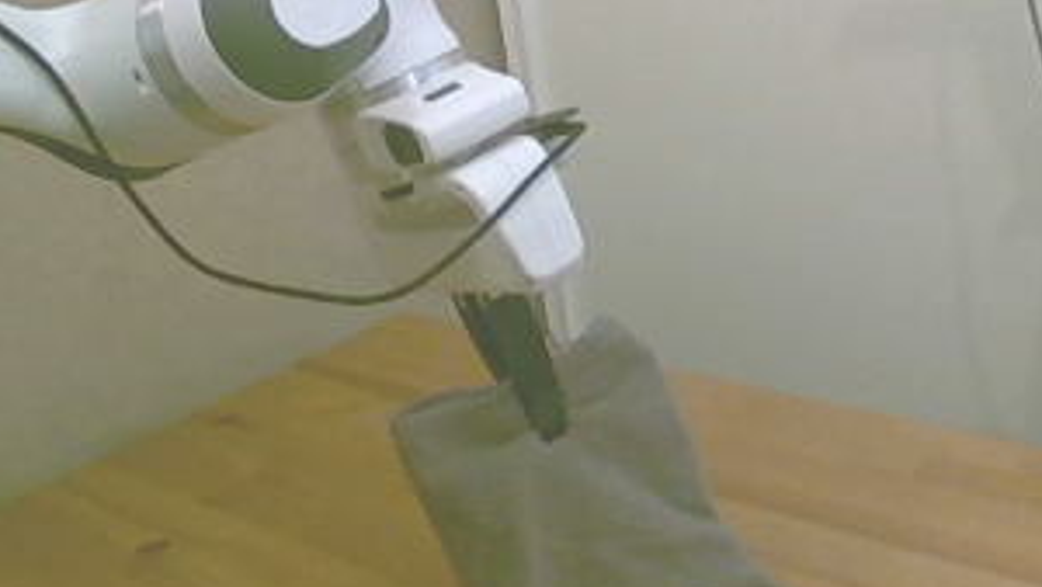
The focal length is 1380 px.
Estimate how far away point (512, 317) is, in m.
0.764
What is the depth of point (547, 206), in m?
0.691
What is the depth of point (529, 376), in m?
0.774
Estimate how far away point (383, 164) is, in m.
0.719
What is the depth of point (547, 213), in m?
0.690
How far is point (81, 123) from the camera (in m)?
0.682
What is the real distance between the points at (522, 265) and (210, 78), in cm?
17.4
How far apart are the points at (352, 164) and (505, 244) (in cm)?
11.0
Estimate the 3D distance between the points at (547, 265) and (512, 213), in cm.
3.2
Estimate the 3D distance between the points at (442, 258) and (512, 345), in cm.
6.2
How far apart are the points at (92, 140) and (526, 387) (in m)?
0.266
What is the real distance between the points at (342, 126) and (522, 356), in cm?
16.3
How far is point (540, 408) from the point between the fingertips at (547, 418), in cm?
1.6
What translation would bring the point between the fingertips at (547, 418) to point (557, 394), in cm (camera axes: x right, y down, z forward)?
0.6, -1.5, -0.7
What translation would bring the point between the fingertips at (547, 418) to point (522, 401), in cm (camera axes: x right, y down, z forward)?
-1.3, -1.2, -1.1
